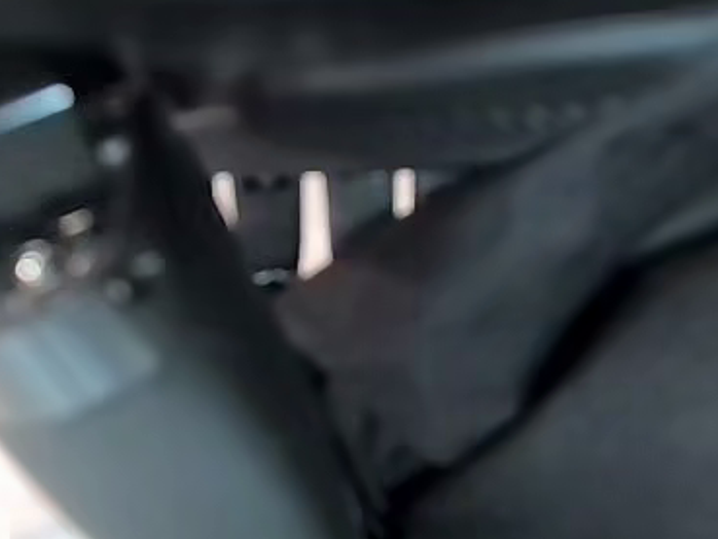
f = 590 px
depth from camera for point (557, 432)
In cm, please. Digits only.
10.7
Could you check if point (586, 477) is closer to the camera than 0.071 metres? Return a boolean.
false
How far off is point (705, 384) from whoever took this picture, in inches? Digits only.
4.8
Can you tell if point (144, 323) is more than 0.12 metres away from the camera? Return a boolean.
false
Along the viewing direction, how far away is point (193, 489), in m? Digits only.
0.071
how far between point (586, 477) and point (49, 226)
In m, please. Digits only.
0.096
